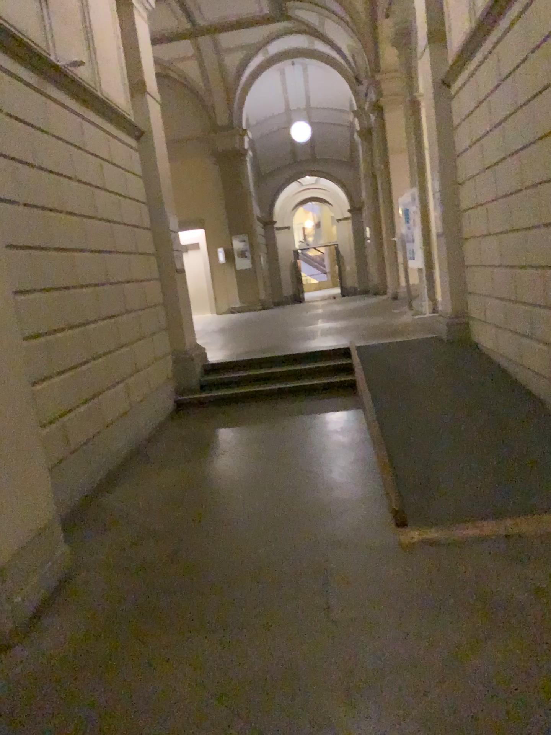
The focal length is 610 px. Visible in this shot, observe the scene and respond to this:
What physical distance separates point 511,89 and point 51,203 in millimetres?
3373

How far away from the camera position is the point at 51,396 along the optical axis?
395 cm

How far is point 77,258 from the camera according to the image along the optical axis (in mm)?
4570

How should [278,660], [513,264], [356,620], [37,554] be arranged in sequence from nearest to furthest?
[278,660] < [356,620] < [37,554] < [513,264]

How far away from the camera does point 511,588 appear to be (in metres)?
2.48

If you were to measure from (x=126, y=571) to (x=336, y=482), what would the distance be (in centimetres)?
144

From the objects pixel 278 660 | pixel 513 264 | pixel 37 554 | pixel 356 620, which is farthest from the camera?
pixel 513 264

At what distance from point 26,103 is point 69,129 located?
0.67 meters

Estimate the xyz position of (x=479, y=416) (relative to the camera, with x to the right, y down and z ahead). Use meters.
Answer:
(1.48, 0.41, 4.39)

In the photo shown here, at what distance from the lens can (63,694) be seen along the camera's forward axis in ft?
7.17

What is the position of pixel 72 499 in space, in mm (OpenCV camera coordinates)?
(-1306, 903, 3922)

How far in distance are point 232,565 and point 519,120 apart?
3.58 metres

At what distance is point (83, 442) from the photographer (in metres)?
4.30

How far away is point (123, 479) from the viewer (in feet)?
14.8

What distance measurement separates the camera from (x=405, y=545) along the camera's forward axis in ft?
9.69

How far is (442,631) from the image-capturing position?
88.5 inches

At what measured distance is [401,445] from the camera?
4.11 meters

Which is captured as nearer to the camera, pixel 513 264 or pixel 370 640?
pixel 370 640

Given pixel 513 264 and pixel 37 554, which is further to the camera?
pixel 513 264

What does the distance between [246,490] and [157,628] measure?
149 cm

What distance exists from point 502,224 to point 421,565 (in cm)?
313

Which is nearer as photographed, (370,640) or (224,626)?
(370,640)

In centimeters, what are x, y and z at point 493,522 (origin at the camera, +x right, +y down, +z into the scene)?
(109, 81, 303)
